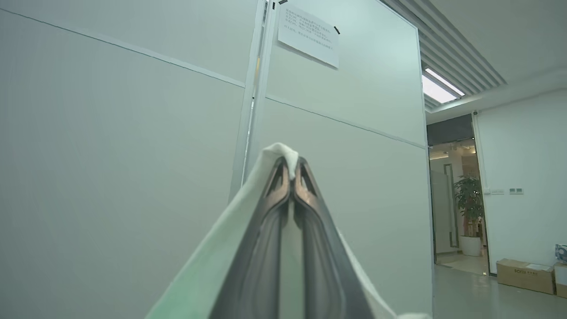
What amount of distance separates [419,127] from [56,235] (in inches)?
54.06

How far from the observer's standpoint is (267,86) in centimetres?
70.3

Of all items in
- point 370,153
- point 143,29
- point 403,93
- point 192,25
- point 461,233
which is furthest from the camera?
point 461,233

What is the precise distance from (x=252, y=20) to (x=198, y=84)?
0.30 metres

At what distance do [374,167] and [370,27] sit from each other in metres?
0.66

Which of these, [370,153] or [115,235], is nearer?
[115,235]

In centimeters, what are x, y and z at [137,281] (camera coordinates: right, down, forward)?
(-33.3, 29.7, 47.7)

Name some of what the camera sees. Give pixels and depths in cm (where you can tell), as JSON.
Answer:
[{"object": "posted paper sheet", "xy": [308, 35], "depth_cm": 80.7}, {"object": "potted plant", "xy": [469, 208]}, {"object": "garment", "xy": [276, 152]}]

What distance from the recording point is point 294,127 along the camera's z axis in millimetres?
736

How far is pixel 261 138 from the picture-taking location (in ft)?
2.20

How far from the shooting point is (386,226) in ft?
2.93

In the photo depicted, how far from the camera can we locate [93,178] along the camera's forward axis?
1.514ft

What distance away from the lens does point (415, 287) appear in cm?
90.6

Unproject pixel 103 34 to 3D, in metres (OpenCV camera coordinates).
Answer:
(-0.439, -0.288, 0.503)

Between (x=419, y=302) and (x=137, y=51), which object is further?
(x=419, y=302)

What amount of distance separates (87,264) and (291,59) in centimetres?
79.4

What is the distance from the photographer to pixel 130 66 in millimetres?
523

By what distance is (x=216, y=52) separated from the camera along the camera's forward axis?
0.64m
